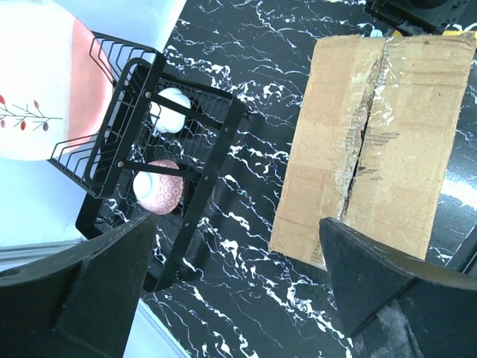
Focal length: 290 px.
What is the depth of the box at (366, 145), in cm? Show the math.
Physical span ≈ 14.6 cm
Opposite edges: (296, 129), (446, 164)
Apparent span = √((446 − 296)² + (164 − 129)²) = 154 px
Depth = focal length × physical span / apparent span = 290 × 14.6 / 154 = 27.5 cm
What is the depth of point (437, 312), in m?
0.065
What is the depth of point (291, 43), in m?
0.537
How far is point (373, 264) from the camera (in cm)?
9.2
